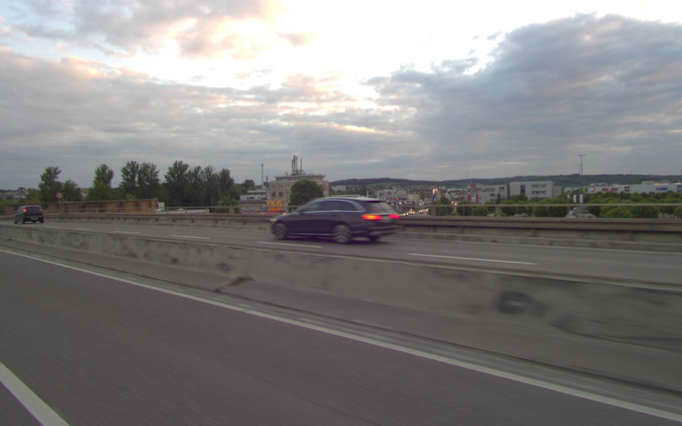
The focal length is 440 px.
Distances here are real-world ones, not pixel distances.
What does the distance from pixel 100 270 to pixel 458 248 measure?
904cm

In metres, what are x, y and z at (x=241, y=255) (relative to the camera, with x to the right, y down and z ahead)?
(-1.83, 0.76, 8.09)

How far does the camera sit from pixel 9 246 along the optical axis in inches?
640

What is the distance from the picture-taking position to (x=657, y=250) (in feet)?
36.9

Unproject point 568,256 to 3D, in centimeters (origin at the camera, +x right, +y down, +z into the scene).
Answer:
(511, 95, 1008)

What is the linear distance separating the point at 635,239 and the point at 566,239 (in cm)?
161

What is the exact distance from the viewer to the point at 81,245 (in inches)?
521

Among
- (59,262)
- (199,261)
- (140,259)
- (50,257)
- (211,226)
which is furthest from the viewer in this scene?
(211,226)

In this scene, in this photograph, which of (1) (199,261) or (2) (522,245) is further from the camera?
(2) (522,245)

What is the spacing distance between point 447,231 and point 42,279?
1199 cm

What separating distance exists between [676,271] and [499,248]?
450 cm

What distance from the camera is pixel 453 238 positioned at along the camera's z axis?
14891 mm

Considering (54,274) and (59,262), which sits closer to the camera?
(54,274)

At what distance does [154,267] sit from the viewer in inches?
384

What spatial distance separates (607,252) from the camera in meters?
11.2

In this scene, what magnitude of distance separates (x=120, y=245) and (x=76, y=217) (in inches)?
1327

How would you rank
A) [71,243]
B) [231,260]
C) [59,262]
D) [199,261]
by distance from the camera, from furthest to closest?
[71,243] → [59,262] → [199,261] → [231,260]

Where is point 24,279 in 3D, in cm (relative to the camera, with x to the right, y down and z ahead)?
(-645, 133, 885)

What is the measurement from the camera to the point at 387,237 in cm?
1278

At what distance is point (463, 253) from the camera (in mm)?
11123

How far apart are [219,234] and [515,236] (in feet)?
40.2

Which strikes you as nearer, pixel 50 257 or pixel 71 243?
pixel 50 257

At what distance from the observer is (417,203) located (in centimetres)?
1326
